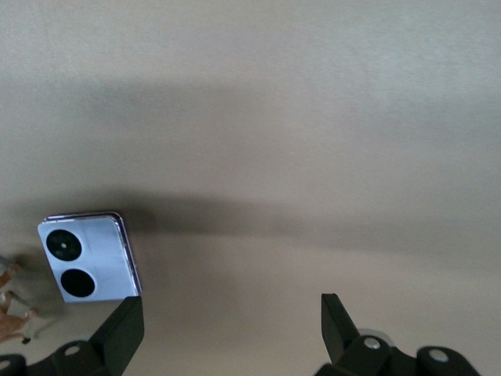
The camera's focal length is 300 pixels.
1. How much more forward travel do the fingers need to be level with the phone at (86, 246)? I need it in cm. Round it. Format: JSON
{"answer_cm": 10}
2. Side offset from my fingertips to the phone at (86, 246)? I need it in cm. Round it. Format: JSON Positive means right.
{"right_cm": -13}
